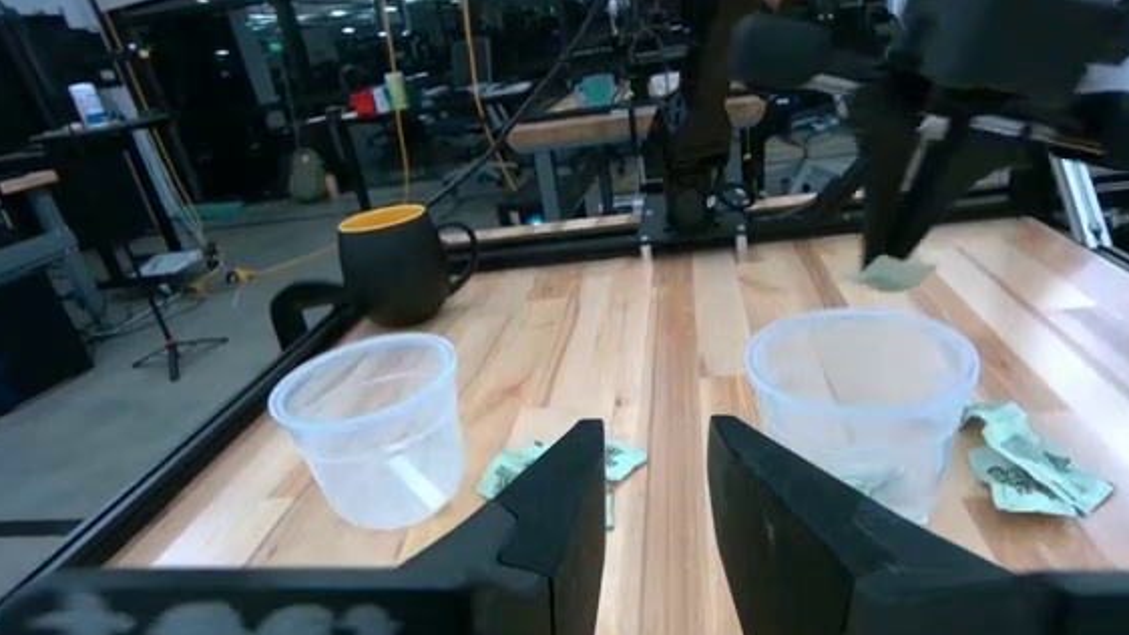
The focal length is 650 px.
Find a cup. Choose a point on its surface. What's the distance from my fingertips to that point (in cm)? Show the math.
Where the fingertips would meet: at (664, 449), depth ≈ 11.0 cm
Cup: at (864, 374), depth ≈ 32.5 cm
Forward = object depth - fingertip depth = 32.5 - 11.0 = 21.5 cm
Right of the fingertips ≈ 12.1 cm
Down from the fingertips ≈ 0.1 cm
Total distance = √(forward² + right² + down²) = √(21.5² + 12.1² + 0.1²) = 24.7 cm
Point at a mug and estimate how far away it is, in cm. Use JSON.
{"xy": [400, 284], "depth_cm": 62.6}
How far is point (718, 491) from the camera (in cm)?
9.6
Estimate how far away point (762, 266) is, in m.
0.68
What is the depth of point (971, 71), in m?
0.22
